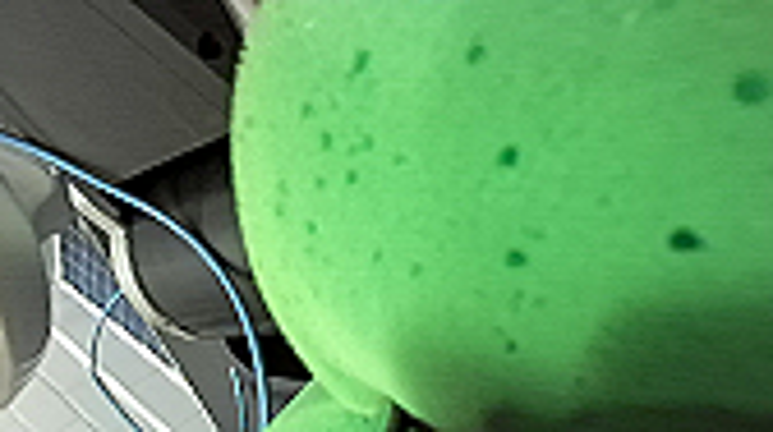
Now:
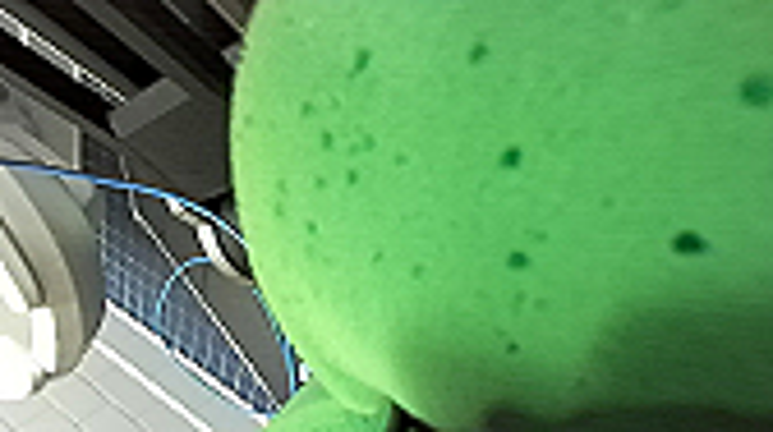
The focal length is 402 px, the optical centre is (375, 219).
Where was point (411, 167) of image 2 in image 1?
moved
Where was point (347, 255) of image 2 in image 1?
moved
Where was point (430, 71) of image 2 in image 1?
moved
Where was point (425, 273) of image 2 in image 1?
moved
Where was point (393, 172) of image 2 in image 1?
moved
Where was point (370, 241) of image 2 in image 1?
moved
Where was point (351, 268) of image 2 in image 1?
moved
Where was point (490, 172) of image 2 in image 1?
moved
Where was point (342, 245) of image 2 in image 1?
moved
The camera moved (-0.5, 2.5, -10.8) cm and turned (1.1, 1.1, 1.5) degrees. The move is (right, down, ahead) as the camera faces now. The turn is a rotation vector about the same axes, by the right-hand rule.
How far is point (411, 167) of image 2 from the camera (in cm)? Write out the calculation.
Same point in image 1: it moved, so can't triangulate
Estimated depth ≈ 6.1 cm
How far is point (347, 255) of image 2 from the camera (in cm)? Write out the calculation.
Same point in image 1: it moved, so can't triangulate
Estimated depth ≈ 7.2 cm
